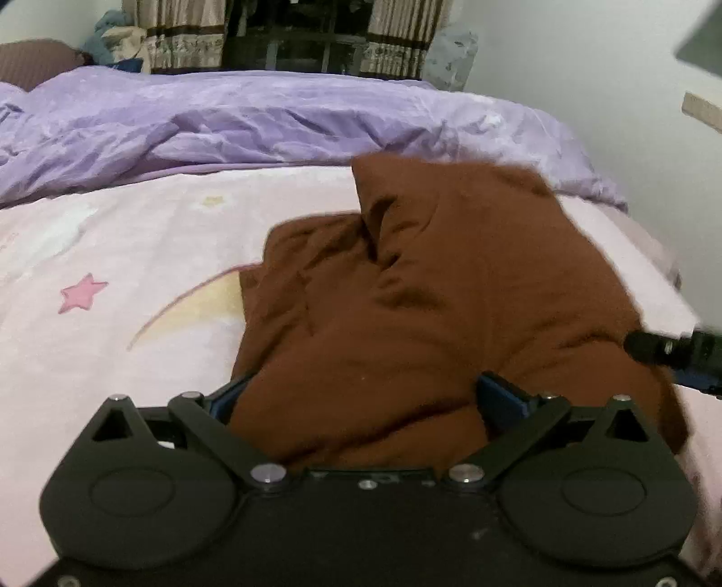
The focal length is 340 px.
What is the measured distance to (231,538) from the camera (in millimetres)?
40

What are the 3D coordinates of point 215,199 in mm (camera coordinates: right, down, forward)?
(-188, -117, 370)

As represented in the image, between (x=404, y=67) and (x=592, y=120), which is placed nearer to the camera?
(x=592, y=120)

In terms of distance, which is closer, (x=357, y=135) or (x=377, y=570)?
(x=377, y=570)

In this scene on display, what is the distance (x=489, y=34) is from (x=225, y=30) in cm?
181.6

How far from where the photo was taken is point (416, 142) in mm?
524

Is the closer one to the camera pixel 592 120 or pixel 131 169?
pixel 131 169

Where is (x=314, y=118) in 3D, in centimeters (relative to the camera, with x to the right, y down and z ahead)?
(-9.1, -29.1, 49.8)

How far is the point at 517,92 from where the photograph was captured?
5.304 feet

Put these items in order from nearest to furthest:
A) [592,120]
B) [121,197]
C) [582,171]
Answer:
[121,197], [582,171], [592,120]

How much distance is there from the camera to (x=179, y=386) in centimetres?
18.5

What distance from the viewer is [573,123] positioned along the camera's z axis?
127.8 cm

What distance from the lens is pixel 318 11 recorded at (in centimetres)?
234.7

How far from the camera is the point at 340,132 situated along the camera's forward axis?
50.8 centimetres

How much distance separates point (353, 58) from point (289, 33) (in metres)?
1.05

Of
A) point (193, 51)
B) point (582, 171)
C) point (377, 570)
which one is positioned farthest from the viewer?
point (193, 51)

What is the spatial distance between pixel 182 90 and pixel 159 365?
0.70 m

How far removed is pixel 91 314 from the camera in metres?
0.21

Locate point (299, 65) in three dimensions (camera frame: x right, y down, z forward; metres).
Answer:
(-0.796, -2.585, 3.104)

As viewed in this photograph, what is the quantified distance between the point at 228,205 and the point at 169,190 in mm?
106

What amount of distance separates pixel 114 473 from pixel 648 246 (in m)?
0.84

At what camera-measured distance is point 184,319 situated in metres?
0.23

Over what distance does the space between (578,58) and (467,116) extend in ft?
3.94
